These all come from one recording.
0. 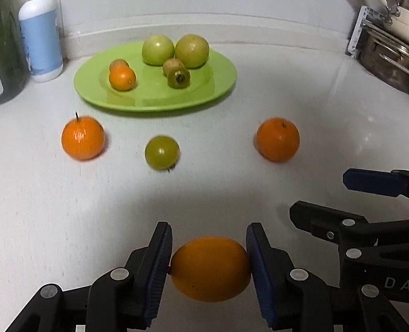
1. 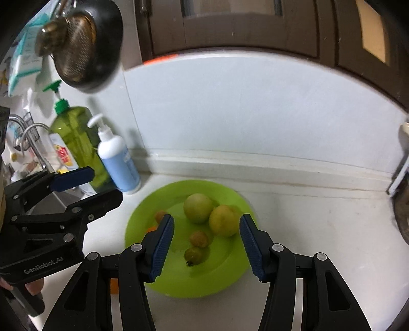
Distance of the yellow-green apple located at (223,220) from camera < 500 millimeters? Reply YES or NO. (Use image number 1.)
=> YES
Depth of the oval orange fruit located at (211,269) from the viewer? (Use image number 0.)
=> approximately 93 millimeters
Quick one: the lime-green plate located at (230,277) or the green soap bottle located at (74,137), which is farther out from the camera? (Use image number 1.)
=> the green soap bottle
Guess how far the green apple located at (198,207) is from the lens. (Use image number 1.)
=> approximately 248 millimeters
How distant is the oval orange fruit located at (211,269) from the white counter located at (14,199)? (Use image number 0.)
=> approximately 186 millimeters
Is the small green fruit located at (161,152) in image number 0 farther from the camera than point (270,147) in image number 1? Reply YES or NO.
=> NO
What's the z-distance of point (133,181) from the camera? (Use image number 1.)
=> approximately 316 millimeters
